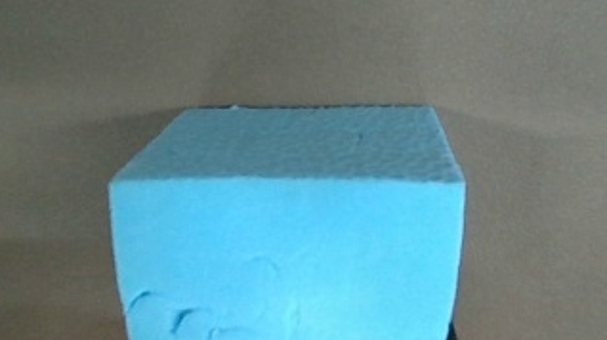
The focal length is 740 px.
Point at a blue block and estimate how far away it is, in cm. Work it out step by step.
Location: (289, 237)
Opposite edges: (125, 307), (451, 307)
Size in pixels = 451 - 125 = 326 px
Actual size: about 5.5 cm
Distance from the camera = focal length * actual size / size in pixels = 740 * 5.5 / 326 = 12.5 cm
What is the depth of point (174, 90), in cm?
18.3
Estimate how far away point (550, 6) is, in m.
0.175
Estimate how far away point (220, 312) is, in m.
0.124
